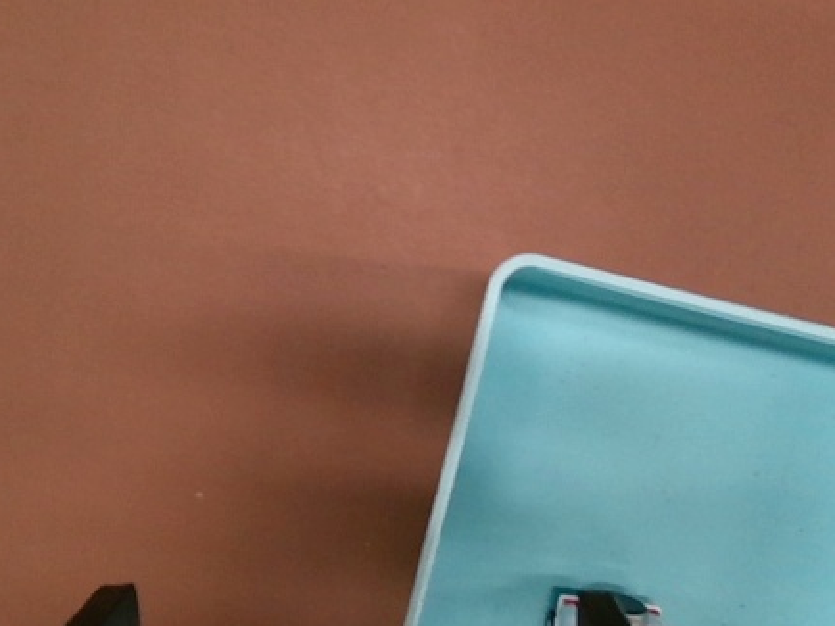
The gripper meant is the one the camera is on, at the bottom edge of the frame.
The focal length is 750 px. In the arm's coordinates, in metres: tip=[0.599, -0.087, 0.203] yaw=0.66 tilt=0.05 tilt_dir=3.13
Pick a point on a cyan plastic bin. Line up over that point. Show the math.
Cyan plastic bin: at (803, 484)
Where the gripper would land: (404, 423)
Offset right in the image ≈ 0.196 m
Offset up in the image ≈ -0.032 m
Image right, in the arm's axes = (cos(yaw), sin(yaw)) = (cos(0.66), sin(0.66)) = (0.790, 0.613)
Image up, in the arm's axes = (-sin(yaw), cos(yaw)) = (-0.613, 0.790)
Move = offset right · image right + offset up · image up = 0.196 · (0.790, 0.613) + (-0.032) · (-0.613, 0.790) = (0.174, 0.095) m
Target = tip + move = (0.599, -0.087) + (0.174, 0.095) = (0.773, 0.008) m
Distance to move = √(0.174² + 0.095²) = 0.198 m
Lined up before moving (within 0.02 m)? 0.198 ≥ 0.02, so no
